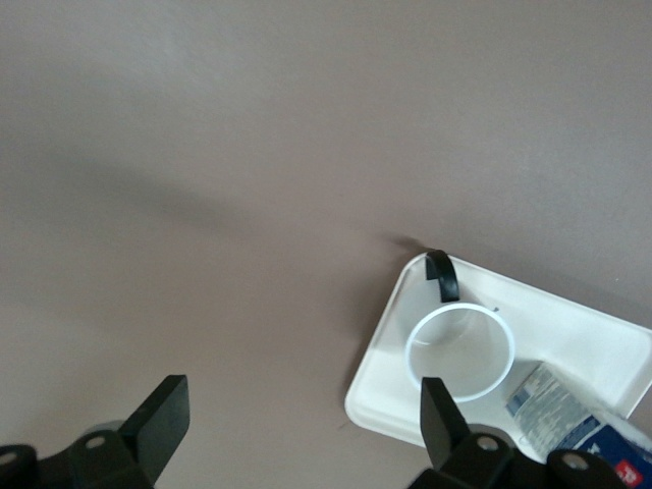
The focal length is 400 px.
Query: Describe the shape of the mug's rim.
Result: Round, like a circle
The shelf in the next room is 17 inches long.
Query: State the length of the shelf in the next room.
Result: 17 inches
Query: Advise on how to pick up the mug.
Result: Grasp it by the handle or the rim and keep it upright as you lift.
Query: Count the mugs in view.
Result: There is one mug.
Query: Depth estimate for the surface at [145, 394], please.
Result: 452mm
